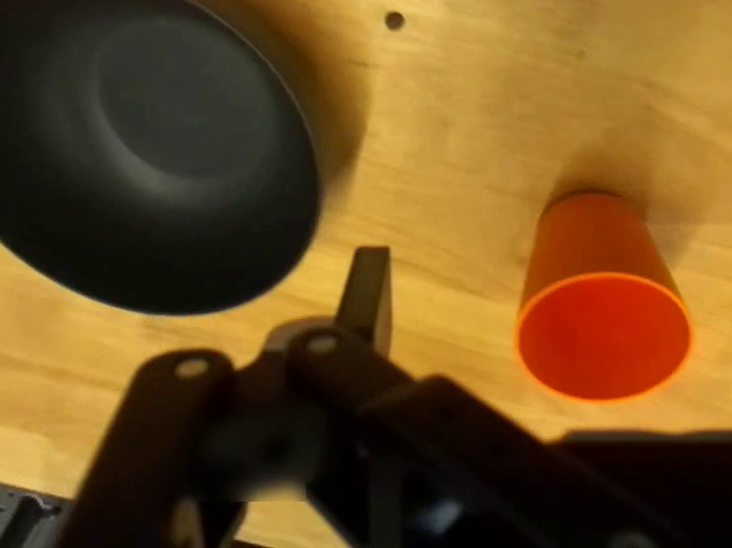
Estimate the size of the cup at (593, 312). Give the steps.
Physical size ≈ 9.8 cm
Edge pixels: (546, 210), (632, 397)
Size in the image = √((632 - 546)² + (397 - 210)²) = 206 px
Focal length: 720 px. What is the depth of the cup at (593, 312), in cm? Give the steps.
Depth = focal length · physical size / size in the image = 720 · 9.8 / 206 = 34.3 cm
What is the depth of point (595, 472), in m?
0.079
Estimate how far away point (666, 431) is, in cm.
46.1
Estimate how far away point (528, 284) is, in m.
0.327
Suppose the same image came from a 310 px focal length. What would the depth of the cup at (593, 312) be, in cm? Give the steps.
Depth = focal length · physical size / size in the image = 310 · 9.8 / 206 = 14.7 cm
